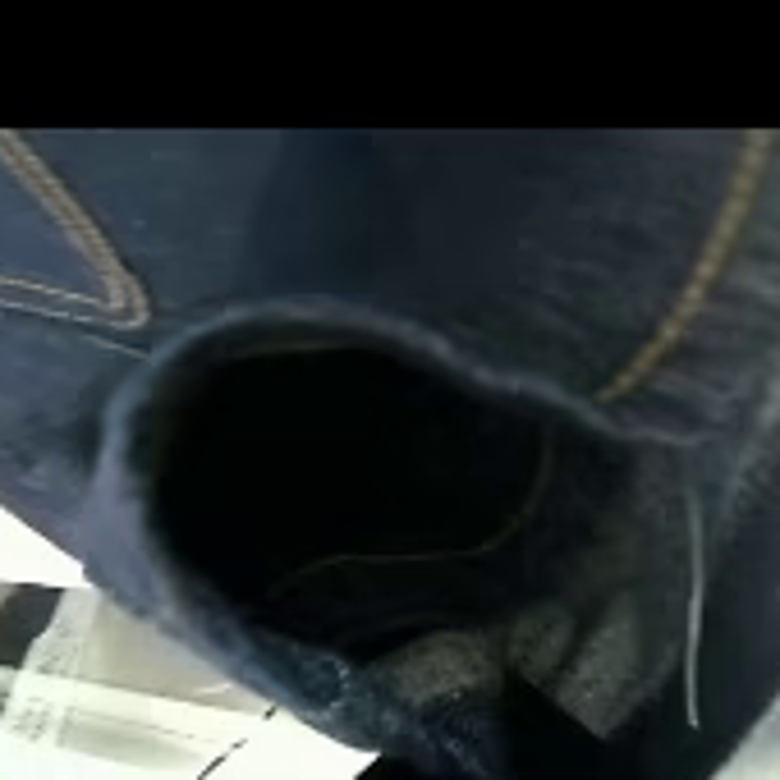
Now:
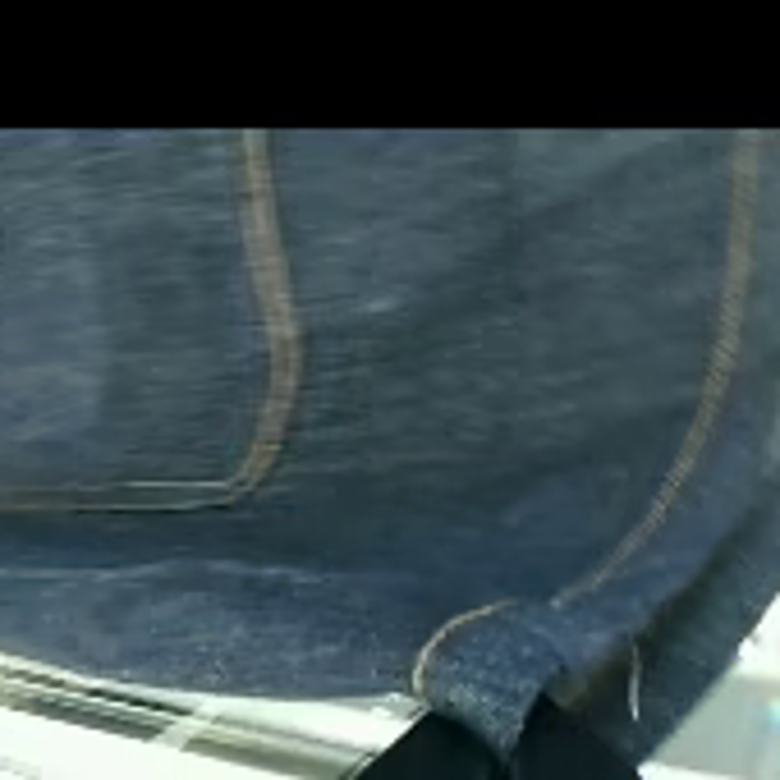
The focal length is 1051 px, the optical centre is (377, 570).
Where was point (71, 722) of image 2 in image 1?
out of view
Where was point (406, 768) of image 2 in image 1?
on the gripper
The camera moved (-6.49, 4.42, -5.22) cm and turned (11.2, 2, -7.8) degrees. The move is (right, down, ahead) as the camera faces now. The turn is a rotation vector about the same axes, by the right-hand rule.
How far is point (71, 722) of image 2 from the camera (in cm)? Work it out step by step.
In image 1: out of view, so can't triangulate
Depth ≈ 44.0 cm
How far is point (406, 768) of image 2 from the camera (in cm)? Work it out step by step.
In image 1: it moves with the camera, so can't triangulate
Depth ≈ 12.3 cm
